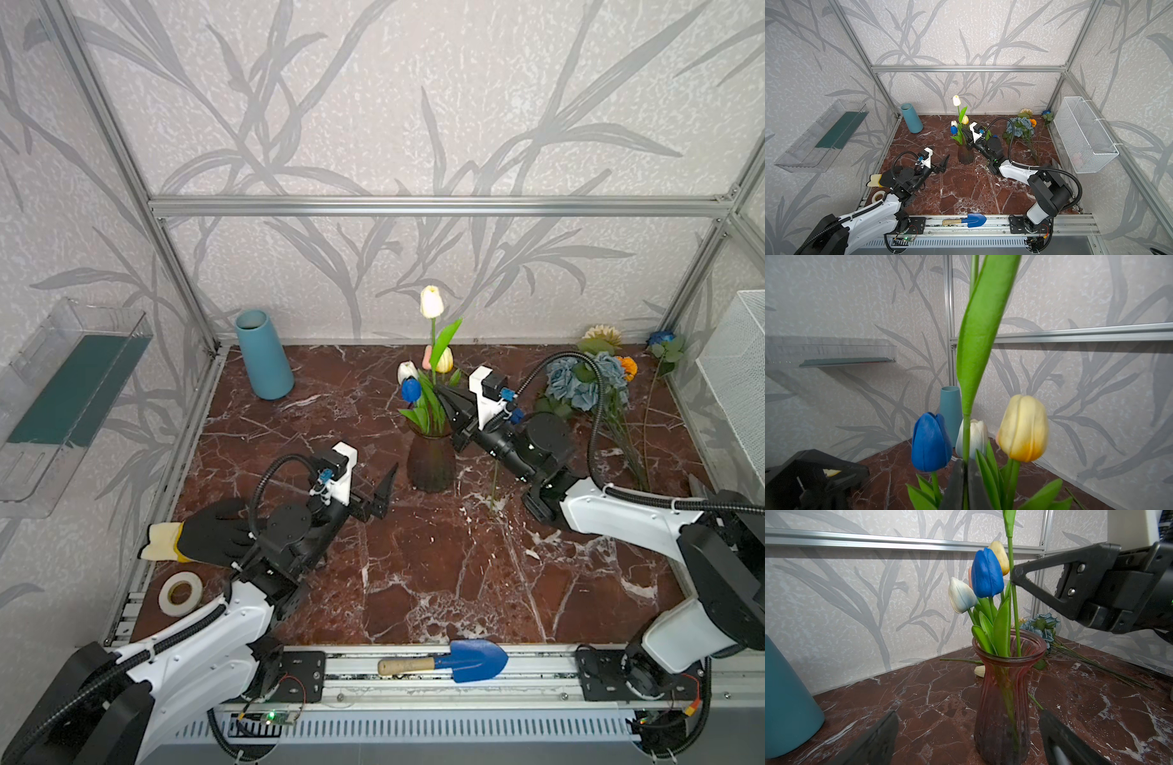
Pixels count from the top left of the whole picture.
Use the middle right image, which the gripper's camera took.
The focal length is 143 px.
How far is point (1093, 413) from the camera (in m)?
0.384
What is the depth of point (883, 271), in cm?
53.4
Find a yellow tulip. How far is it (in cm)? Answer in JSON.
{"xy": [1023, 429], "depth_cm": 9.6}
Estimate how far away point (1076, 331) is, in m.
0.345
